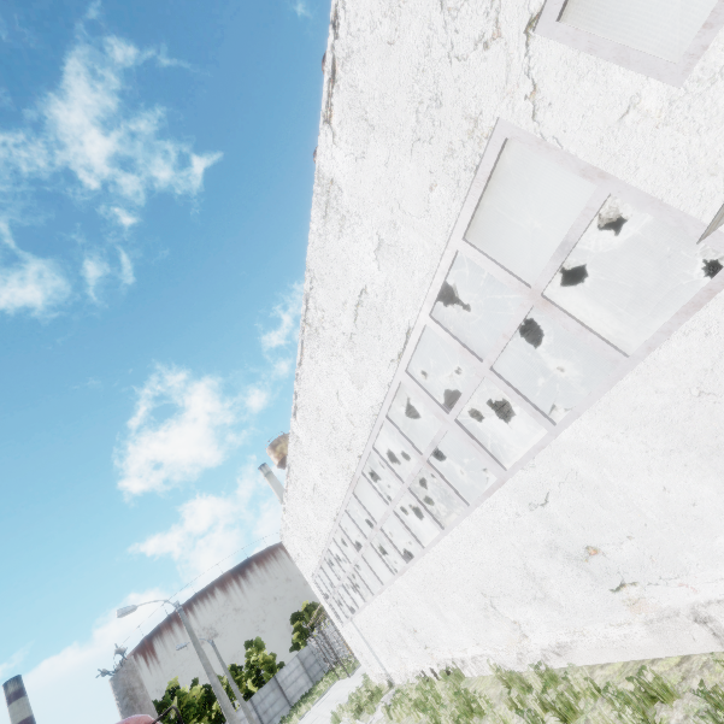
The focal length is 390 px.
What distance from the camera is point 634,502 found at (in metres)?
4.33

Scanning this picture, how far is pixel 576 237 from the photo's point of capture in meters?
3.76

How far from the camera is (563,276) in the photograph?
1806 cm

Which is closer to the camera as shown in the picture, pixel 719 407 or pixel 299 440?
pixel 719 407

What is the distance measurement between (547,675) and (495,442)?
14334 millimetres

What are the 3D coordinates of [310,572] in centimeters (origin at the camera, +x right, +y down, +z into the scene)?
(-246, 1003, 1826)

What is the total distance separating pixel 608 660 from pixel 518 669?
2654 mm

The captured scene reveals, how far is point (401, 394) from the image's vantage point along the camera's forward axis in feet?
46.4

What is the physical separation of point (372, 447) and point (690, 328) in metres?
6.35

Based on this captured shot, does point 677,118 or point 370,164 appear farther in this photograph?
point 370,164

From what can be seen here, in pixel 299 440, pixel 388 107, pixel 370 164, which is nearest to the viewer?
pixel 388 107

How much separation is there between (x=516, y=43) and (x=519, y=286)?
2.23 meters

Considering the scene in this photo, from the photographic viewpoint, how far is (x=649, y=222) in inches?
708

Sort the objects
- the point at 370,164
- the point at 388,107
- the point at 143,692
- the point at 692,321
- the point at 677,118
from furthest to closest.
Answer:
the point at 143,692 → the point at 370,164 → the point at 388,107 → the point at 692,321 → the point at 677,118

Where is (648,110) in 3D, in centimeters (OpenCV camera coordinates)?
(221, -194, 298)

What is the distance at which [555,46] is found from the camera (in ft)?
10.7

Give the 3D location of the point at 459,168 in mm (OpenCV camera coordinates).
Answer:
(1103, -2188, 4364)

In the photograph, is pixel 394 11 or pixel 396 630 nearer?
pixel 394 11

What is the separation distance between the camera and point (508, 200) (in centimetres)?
925

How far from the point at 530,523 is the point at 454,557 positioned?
8.57 feet

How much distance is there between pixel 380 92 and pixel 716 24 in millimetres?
3243

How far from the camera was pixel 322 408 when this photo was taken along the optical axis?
979 cm

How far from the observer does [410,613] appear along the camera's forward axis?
10733 mm
